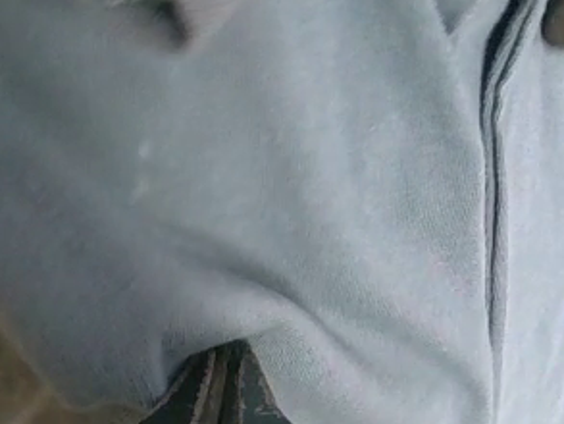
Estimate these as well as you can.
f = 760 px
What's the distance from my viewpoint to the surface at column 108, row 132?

The surface at column 108, row 132 sits about 11.3 cm away.

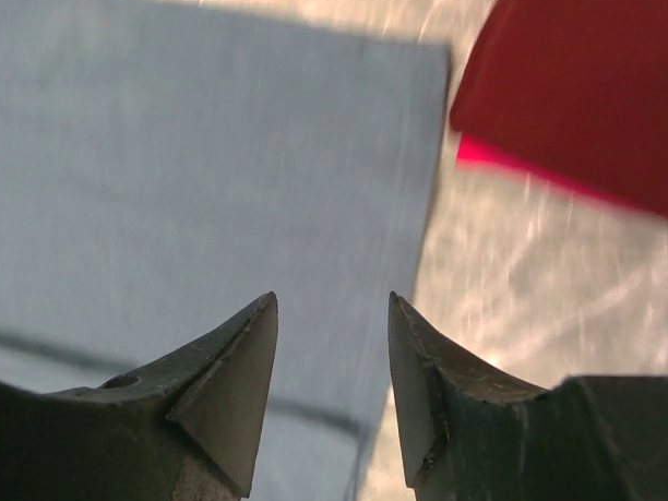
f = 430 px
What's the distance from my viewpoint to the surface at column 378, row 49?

The surface at column 378, row 49 sits about 22.6 cm away.

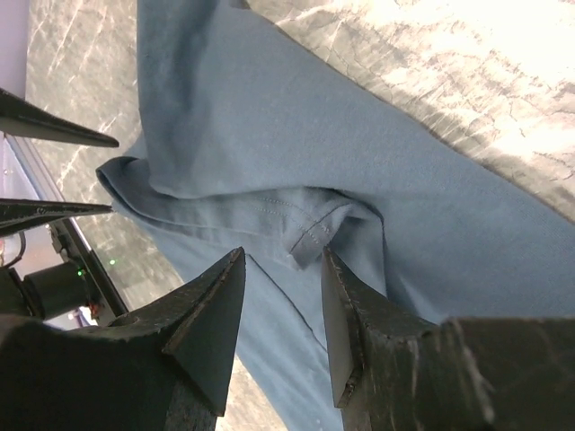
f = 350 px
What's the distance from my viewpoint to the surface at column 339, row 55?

The surface at column 339, row 55 sits about 17.7 cm away.

